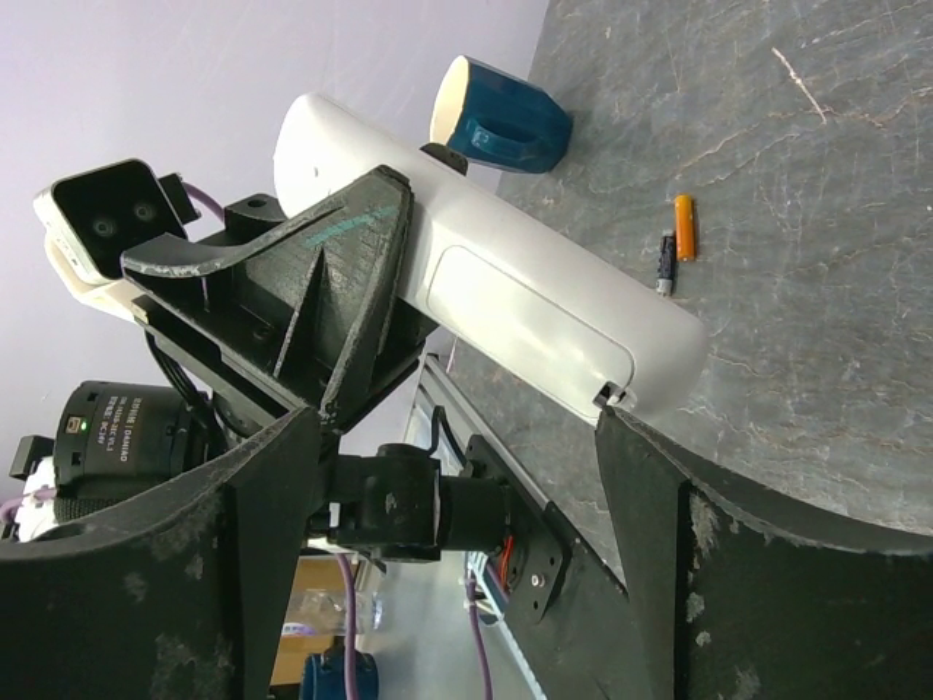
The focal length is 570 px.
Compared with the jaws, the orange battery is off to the right.
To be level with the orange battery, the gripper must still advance 20.0 centimetres.
